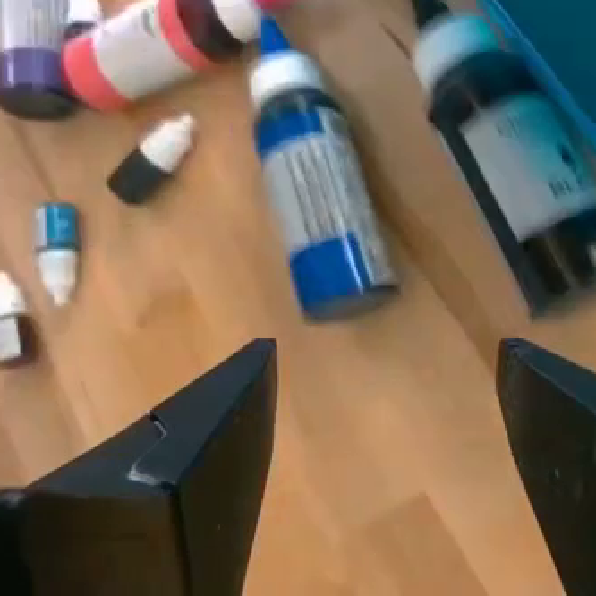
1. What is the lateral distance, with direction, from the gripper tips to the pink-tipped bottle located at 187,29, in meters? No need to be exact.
left: 0.07 meters
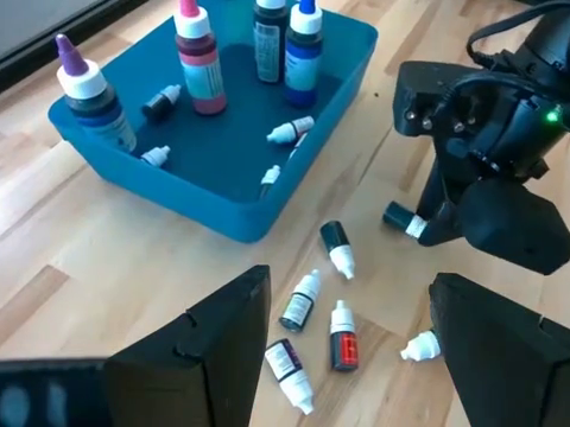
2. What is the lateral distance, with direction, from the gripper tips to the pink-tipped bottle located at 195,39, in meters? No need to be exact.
left: 0.12 meters
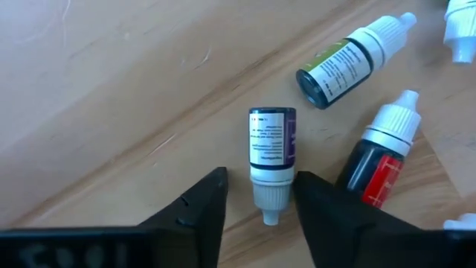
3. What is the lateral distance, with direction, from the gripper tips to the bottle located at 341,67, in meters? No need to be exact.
right: 0.03 meters
